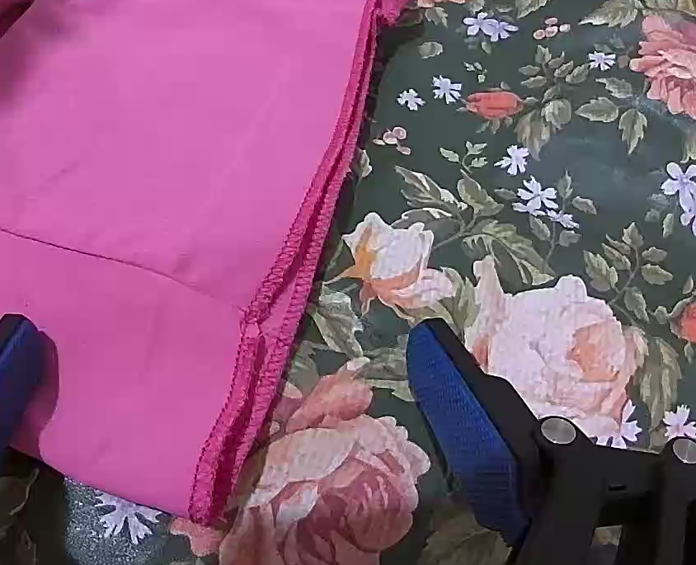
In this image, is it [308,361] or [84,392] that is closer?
[84,392]

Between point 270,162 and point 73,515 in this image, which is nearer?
point 73,515

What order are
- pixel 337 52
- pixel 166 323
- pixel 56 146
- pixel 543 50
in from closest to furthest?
1. pixel 166 323
2. pixel 56 146
3. pixel 337 52
4. pixel 543 50

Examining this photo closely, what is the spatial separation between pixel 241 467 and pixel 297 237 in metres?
0.058

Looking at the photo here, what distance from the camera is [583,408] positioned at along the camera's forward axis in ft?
0.406

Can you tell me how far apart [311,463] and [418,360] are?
0.033 m

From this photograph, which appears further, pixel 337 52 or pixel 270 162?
pixel 337 52

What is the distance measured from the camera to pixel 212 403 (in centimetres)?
10.2

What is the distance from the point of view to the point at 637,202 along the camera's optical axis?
0.160m

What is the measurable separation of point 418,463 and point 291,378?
0.122ft

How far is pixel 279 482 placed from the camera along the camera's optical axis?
0.105m

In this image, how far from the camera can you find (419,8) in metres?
0.245

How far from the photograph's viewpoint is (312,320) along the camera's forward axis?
5.15 inches

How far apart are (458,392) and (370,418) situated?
0.093 feet

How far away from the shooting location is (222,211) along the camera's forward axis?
0.127 m

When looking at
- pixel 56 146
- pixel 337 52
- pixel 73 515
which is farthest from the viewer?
pixel 337 52

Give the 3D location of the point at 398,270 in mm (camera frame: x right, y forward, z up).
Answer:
(14, 145, 3)

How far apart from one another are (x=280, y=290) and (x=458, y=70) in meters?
0.147

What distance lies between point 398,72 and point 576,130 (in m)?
0.083

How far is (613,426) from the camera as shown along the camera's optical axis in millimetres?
120

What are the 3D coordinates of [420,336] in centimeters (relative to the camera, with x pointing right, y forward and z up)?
(1.7, 11.6, -1.3)

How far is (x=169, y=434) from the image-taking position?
9.7cm

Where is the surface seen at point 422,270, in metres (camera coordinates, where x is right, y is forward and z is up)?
(0.021, 0.146, 0.003)
